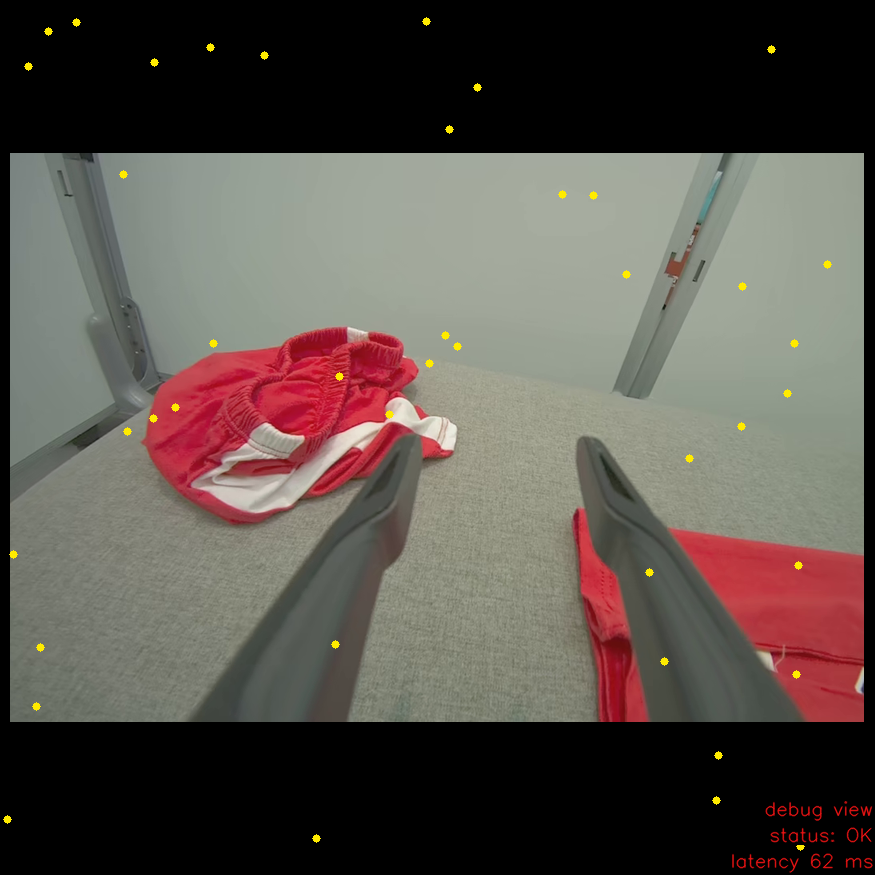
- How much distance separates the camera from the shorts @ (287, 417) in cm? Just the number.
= 24.0
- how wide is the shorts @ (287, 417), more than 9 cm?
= Yes
